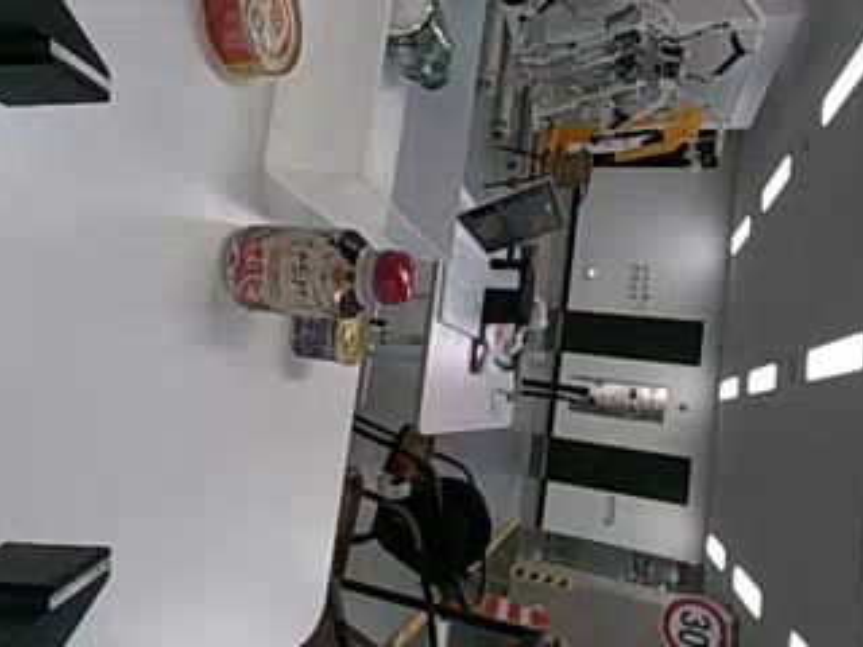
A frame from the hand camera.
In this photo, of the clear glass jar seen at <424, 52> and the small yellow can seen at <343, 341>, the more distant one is the clear glass jar.
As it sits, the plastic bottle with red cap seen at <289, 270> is 12.9 cm tall.
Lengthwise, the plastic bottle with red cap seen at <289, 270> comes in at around 13.8 cm.
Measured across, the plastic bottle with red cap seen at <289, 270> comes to 5.9 cm.
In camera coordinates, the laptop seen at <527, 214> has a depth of 139.6 cm.
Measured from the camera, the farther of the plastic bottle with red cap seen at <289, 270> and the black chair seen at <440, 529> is the black chair.
